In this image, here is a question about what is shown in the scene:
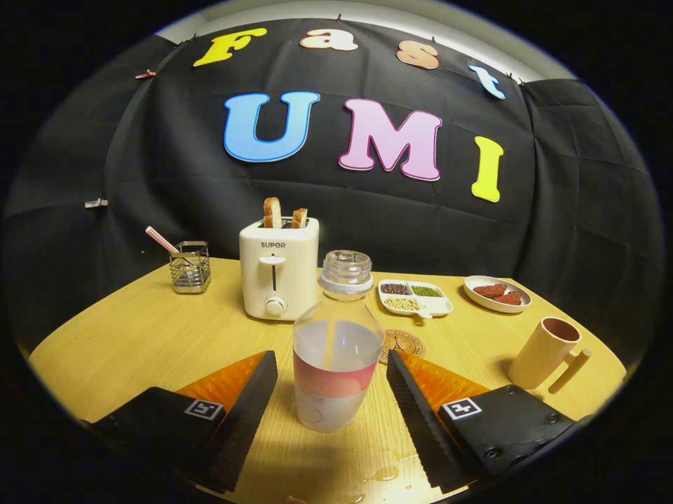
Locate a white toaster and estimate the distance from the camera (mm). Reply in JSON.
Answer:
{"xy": [278, 269], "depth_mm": 322}

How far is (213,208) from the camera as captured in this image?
2.058 ft

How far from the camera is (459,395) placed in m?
0.07

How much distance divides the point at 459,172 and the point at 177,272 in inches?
35.66

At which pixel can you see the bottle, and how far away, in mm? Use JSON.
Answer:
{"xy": [336, 349], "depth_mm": 118}

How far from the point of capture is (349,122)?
0.61m

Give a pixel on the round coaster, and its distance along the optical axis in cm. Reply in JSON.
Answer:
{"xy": [404, 344], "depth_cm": 30.6}

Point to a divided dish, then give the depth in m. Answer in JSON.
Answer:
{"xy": [415, 297], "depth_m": 0.461}

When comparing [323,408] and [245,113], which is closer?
[323,408]

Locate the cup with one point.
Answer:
(545, 353)

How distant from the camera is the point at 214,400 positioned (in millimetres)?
72

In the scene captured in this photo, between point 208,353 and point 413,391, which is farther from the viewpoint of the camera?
point 208,353

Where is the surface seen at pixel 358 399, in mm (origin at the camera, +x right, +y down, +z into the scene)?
(16, 125, 136)

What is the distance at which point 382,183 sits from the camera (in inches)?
26.42

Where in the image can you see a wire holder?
(191, 266)

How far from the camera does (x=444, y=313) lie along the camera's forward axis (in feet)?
1.29

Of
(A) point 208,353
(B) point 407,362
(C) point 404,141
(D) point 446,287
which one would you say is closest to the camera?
(B) point 407,362

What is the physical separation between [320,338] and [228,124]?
75.9cm

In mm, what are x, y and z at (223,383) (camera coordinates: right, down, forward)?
(-58, 77, 88)

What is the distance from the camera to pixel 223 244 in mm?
663

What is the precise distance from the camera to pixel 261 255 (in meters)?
0.31

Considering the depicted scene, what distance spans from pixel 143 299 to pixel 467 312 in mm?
696

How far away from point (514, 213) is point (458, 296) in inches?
25.72
